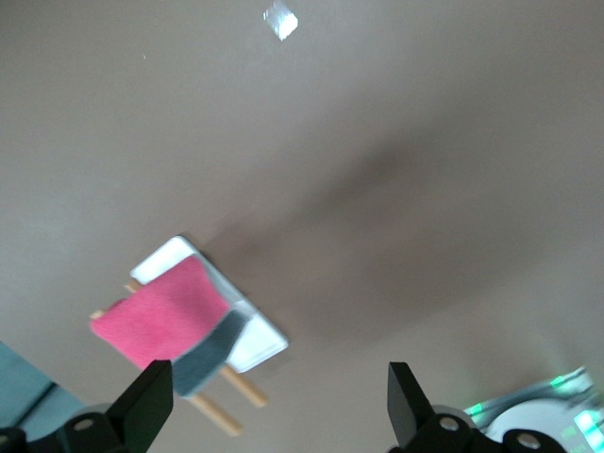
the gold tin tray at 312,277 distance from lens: gold tin tray not found
